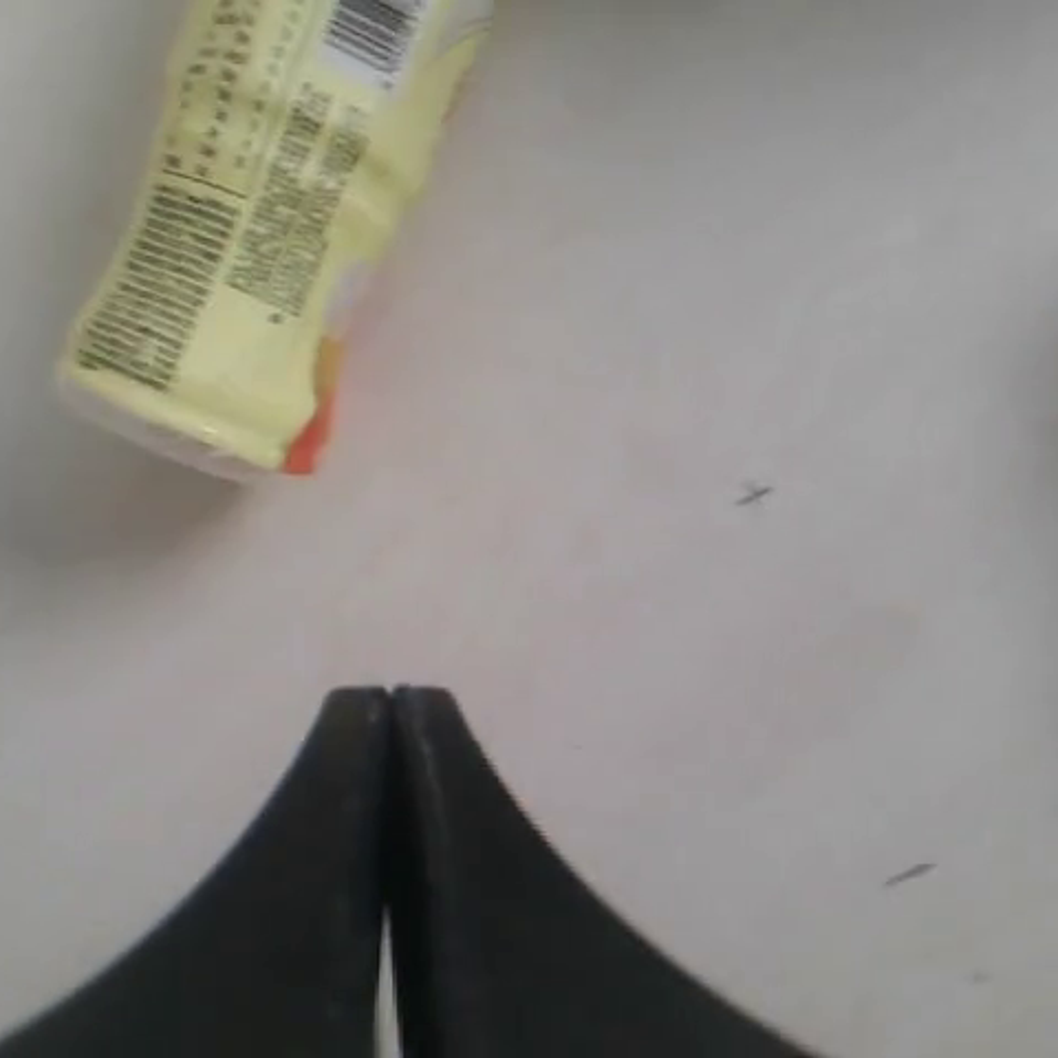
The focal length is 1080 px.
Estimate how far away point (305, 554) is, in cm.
29.5
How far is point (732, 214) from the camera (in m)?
0.287
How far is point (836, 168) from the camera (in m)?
0.285
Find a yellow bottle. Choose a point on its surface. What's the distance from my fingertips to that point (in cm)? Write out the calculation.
Where the fingertips would meet: pixel (403, 769), depth ≈ 12.0 cm
Yellow bottle: pixel (272, 221), depth ≈ 23.0 cm
Forward = object depth - fingertip depth = 23.0 - 12.0 = 11.0 cm
Right of the fingertips ≈ -2.6 cm
Down from the fingertips ≈ -8.7 cm
Distance = sqrt(forward^2 + right^2 + down^2) = sqrt(11.0^2 + (-2.6)^2 + (-8.7)^2) = 14.3 cm
